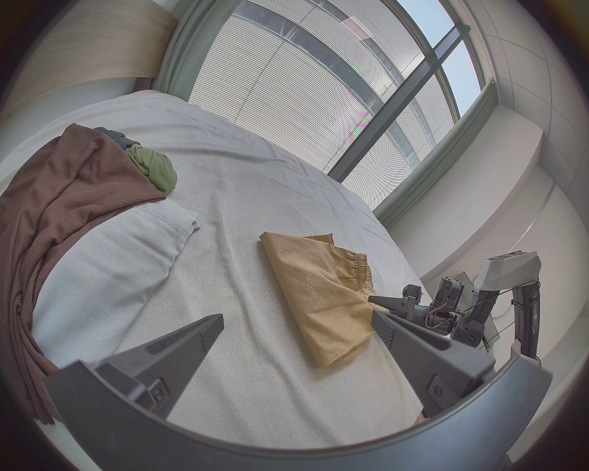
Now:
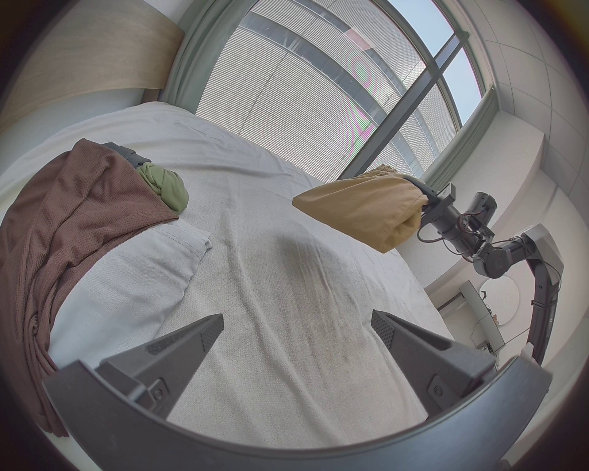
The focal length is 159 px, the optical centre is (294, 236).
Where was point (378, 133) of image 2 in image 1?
[374, 122]
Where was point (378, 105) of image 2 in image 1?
[375, 96]
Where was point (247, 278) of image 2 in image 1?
[236, 259]
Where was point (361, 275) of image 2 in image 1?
hidden
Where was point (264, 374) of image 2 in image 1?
[252, 359]
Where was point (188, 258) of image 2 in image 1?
[174, 237]
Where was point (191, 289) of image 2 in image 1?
[176, 268]
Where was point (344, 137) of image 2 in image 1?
[340, 125]
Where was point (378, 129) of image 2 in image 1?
[374, 118]
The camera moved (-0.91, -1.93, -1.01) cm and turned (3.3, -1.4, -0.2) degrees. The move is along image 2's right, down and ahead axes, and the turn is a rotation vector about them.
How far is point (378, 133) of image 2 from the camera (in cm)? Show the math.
In image 1: (374, 122)
Lens distortion: too large to triangulate
Depth ≈ 116.2 cm
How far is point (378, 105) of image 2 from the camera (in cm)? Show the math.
In image 1: (375, 96)
Lens distortion: too large to triangulate
Depth ≈ 101.6 cm
